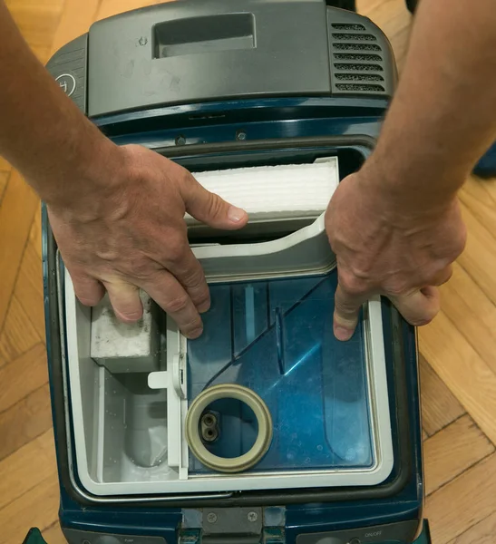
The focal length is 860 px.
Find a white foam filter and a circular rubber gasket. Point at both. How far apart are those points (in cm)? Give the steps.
White foam filter: pixel (276, 188), depth ≈ 73.0 cm
Circular rubber gasket: pixel (260, 420), depth ≈ 70.7 cm
Gap across the image ≈ 19.2 cm
Depth gap = 73.0 − 70.7 = 2.3 cm
Straight-line distance = √(gap across the image² + depth gap²) = √(19.2² + 2.3²) = 19.3 cm
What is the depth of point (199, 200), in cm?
69.4
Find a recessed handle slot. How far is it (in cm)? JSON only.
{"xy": [204, 34], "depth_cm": 76.8}
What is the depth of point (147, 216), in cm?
66.6
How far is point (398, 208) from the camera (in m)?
0.577
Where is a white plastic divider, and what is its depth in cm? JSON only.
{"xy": [175, 398], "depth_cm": 74.0}
